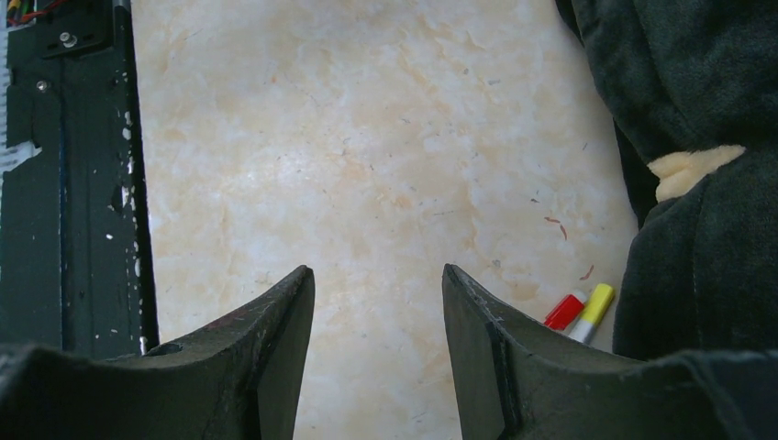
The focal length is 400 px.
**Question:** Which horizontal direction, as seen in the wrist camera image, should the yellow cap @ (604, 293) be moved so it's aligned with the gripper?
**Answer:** left

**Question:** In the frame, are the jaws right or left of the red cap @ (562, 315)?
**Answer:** left

